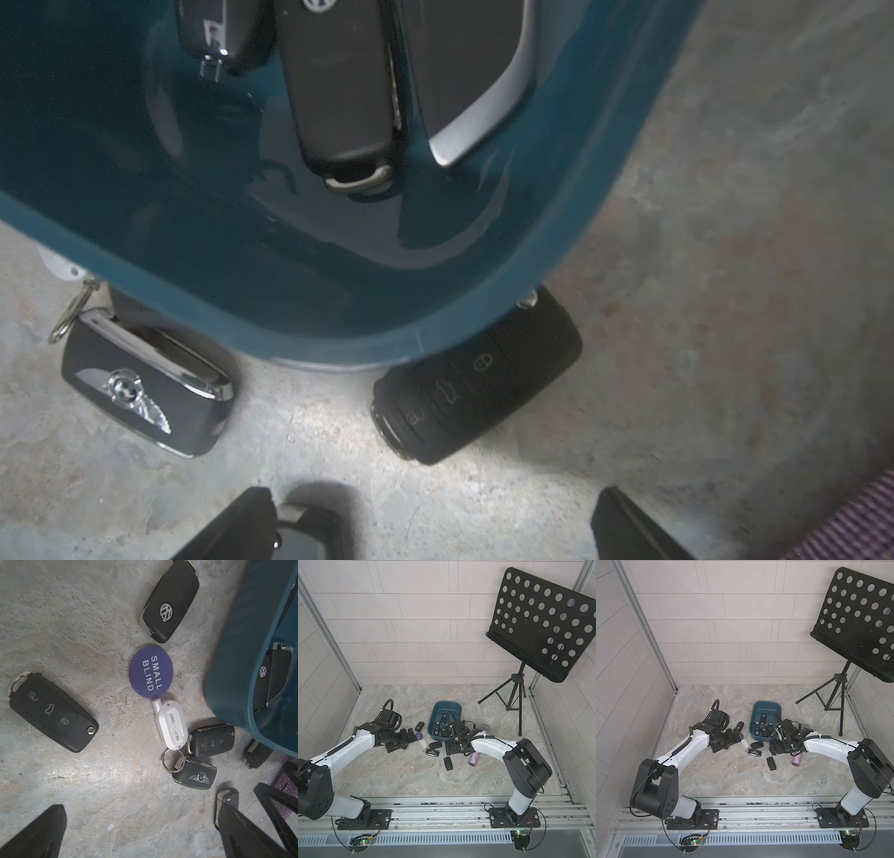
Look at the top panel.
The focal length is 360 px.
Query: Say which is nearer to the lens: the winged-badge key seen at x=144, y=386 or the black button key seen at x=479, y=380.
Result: The black button key
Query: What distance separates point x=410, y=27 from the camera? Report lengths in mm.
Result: 106 mm
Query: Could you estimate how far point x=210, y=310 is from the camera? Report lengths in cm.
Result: 6.4 cm
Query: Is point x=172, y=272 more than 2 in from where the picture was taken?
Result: Yes
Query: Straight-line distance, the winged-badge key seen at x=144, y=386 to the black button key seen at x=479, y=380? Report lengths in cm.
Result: 12.4 cm
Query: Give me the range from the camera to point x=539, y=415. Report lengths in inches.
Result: 4.7 in
